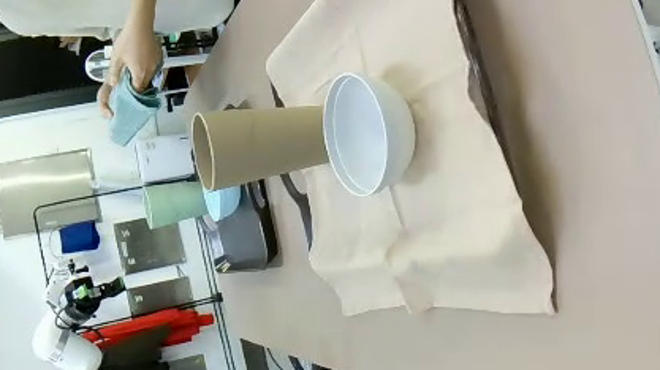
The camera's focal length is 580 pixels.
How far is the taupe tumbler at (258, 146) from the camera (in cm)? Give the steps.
Real span ≈ 7.1 cm
Opposite edges: (255, 110), (262, 178)
Span in the image = sqrt((262 - 255)^2 + (178 - 110)^2) = 68 px
Depth = focal length * real span / span in the image = 580 * 7.1 / 68 = 60.6 cm
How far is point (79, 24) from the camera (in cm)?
103.8
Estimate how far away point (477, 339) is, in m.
0.491
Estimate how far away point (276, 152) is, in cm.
58.8
